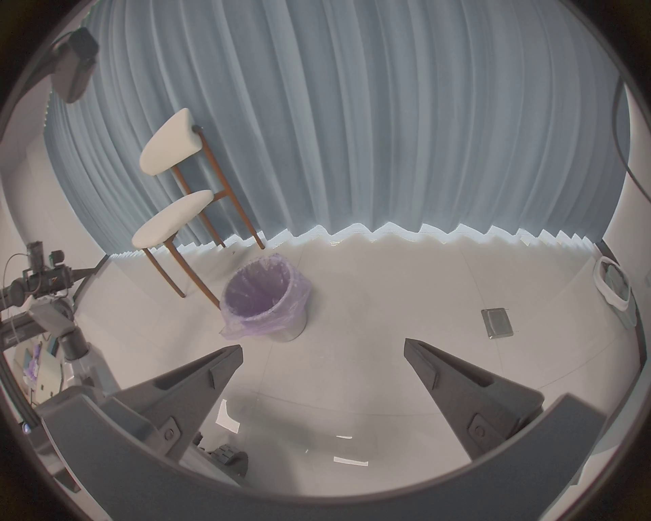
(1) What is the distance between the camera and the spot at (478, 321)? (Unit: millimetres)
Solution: The depth is 490 millimetres.
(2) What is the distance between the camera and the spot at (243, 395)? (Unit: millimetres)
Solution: The depth is 464 millimetres.
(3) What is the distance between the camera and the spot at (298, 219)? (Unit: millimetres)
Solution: The depth is 903 millimetres.
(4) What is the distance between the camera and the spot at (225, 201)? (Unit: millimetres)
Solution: The depth is 877 millimetres.
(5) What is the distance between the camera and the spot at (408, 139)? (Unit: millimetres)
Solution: The depth is 554 millimetres.
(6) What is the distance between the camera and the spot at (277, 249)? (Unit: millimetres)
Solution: The depth is 983 millimetres.
